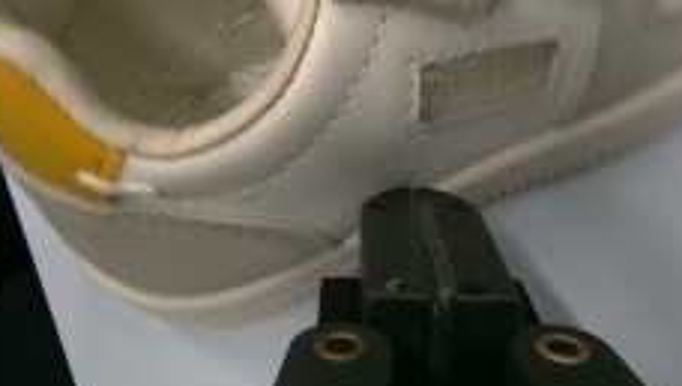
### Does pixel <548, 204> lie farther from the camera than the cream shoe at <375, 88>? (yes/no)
Yes

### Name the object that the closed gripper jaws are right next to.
A white shoe

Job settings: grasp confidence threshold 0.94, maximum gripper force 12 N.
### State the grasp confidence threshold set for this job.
The grasp confidence threshold is 0.94.

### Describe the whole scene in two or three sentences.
A white or cream shoe with a yellow heel patch lies on a pale, flat surface, filling much of the view. A dark gripper with closed jaws reaches in from the bottom edge, close to the shoe's sole. The far left edge of the view is dark.

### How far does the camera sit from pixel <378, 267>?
Around 8.1 cm

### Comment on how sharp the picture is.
Soft and somewhat blurry

